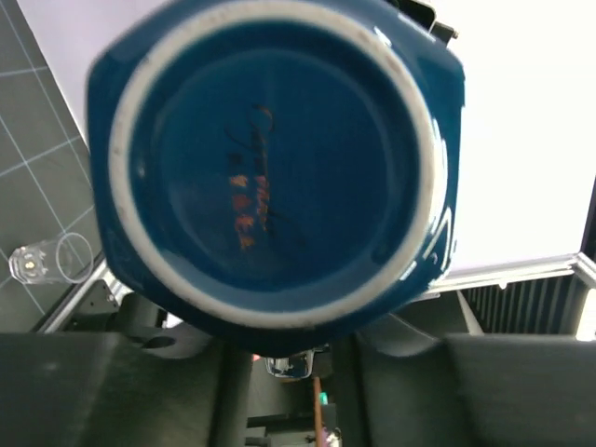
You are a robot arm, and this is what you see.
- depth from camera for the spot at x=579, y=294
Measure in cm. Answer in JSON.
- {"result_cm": 264.1}
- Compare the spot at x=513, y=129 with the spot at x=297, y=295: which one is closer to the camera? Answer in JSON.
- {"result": "spot at x=297, y=295"}
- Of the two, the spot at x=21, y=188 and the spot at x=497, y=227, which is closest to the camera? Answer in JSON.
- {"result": "spot at x=21, y=188"}
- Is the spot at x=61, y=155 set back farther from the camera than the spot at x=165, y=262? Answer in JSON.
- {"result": true}
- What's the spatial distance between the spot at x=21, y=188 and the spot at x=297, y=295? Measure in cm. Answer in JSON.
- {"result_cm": 55.7}
